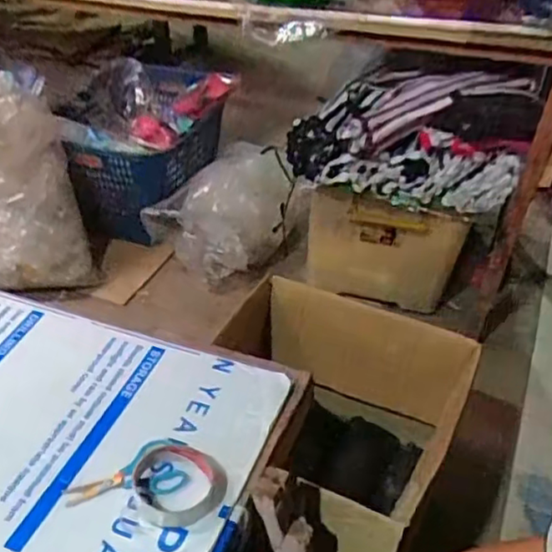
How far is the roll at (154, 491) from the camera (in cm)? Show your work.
Edges: (133, 482), (227, 482)
Physical size ≈ 9.6 cm
Apparent size = 227 - 133 = 94 px
Focal length ≈ 630 px
Distance = focal length * physical size / apparent size = 630 * 9.6 / 94 = 64.3 cm
